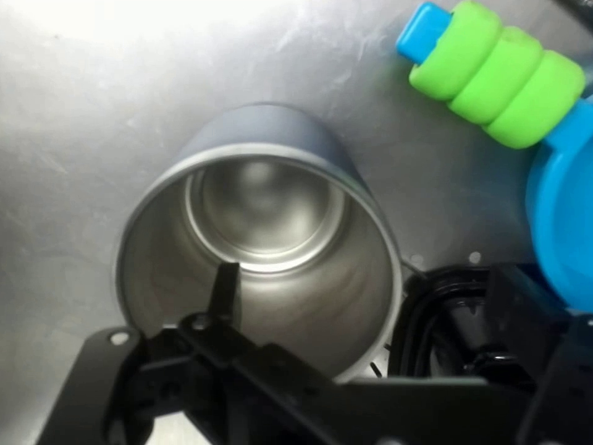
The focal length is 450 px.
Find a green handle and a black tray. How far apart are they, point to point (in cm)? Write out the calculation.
Green handle: pixel (498, 81), depth ~ 16.1 cm
Black tray: pixel (424, 309), depth ~ 23.5 cm
Gap across the image ~ 9.5 cm
Depth gap = 23.5 - 16.1 = 7.4 cm
Total distance = sqrt(gap across the image**2 + depth gap**2) = sqrt(9.5**2 + 7.4**2) = 12.0 cm
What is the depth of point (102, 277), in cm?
24.6
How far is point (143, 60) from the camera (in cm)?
20.6
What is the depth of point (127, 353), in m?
0.101
